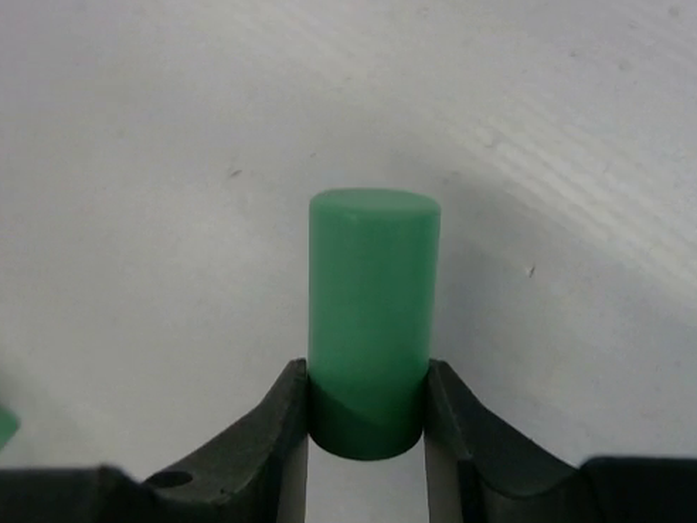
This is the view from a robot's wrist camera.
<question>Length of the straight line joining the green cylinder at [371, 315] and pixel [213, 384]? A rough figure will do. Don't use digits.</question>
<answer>ninety-nine millimetres</answer>
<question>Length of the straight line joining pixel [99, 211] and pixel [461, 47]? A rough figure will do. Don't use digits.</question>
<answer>one hundred thirty-two millimetres</answer>
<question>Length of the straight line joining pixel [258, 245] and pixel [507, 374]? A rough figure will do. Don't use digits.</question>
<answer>ninety-two millimetres</answer>
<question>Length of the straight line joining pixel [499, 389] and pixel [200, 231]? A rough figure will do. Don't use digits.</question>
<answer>one hundred twelve millimetres</answer>
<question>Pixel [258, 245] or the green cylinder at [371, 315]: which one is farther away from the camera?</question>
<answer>pixel [258, 245]</answer>
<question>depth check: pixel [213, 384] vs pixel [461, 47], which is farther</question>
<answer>pixel [213, 384]</answer>
